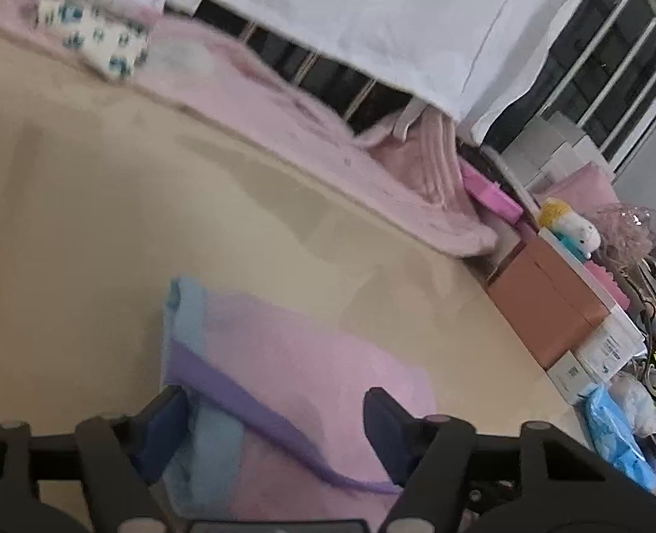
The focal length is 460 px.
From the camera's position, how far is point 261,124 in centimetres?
58.5

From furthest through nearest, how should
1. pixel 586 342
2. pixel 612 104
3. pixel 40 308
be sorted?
1. pixel 612 104
2. pixel 586 342
3. pixel 40 308

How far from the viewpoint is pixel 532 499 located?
0.210ft

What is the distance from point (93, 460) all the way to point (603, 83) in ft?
4.287

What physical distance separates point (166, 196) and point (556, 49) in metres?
0.999

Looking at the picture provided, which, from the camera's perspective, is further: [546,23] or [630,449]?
[546,23]

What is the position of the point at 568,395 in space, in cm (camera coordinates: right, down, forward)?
(34.0, 17.3, 55.4)

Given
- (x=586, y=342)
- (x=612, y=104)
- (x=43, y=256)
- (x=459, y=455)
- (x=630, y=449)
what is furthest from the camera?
(x=612, y=104)

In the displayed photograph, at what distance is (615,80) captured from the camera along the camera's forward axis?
97.8 cm

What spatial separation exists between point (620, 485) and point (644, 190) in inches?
56.38

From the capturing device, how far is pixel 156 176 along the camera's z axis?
0.324 metres

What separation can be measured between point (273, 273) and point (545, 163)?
0.791 m

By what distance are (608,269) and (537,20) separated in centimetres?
52.8

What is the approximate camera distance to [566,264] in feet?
2.034

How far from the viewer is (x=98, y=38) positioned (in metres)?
0.405

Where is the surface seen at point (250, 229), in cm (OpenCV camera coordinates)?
(-6.0, -2.9, 35.2)

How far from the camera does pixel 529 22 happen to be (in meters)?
0.791

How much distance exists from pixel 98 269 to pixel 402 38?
72.8cm

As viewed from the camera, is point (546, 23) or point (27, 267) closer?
point (27, 267)

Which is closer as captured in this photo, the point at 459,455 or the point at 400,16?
the point at 459,455

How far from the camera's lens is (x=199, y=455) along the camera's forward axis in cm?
12.6

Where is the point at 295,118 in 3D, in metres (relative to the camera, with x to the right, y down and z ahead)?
(-0.051, -0.246, 0.730)

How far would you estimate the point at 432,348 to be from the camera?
0.397 metres
